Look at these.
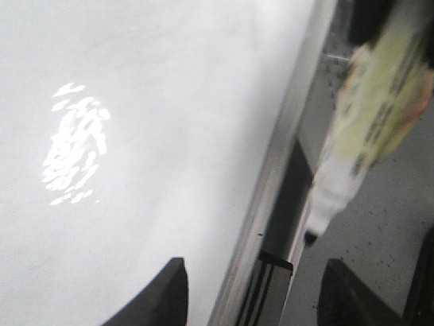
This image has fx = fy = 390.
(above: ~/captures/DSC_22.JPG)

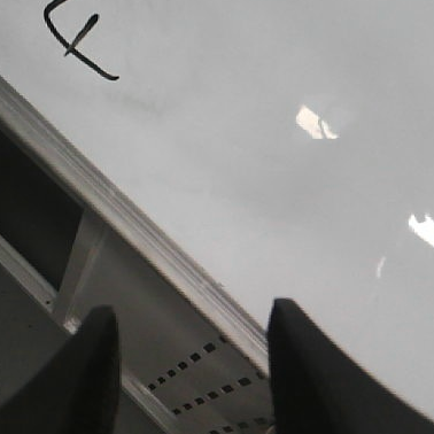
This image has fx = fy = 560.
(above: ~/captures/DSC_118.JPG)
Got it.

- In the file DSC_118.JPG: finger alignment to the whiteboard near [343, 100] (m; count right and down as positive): (0.07, -0.02)
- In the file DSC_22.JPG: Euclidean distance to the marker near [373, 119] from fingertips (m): 0.06
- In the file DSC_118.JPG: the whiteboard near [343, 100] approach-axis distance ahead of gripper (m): 0.17
